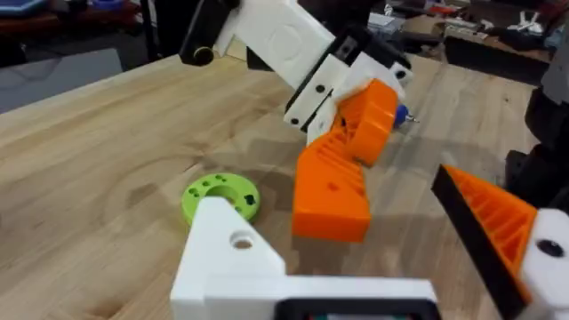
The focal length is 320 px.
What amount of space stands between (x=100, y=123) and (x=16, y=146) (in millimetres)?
110

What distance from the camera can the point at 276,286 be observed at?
0.290 ft

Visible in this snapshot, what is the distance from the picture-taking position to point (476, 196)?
0.453ft

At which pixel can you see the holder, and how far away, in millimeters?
(234, 258), 103 millimeters

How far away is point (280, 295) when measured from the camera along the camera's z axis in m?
0.086

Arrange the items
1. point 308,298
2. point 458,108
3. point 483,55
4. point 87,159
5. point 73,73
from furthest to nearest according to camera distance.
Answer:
point 483,55 → point 73,73 → point 458,108 → point 87,159 → point 308,298

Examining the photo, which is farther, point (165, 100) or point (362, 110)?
point (165, 100)

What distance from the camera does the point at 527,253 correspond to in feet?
0.351

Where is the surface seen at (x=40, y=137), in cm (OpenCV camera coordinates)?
(-34.8, -3.8, 46.6)

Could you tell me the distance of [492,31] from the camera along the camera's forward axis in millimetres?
1763

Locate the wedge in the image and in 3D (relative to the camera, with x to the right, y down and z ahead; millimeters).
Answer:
(333, 182), at (27, 10, 168)

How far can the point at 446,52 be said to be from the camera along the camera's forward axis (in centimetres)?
164.3

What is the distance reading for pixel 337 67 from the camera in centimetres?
25.9

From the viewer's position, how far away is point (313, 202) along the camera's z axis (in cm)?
15.6

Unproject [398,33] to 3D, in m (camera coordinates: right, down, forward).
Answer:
(0.276, -0.308, 0.766)

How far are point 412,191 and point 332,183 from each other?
0.317 m

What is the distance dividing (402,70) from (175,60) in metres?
0.600

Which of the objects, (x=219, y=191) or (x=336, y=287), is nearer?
(x=336, y=287)

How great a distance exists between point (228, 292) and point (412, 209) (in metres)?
0.377
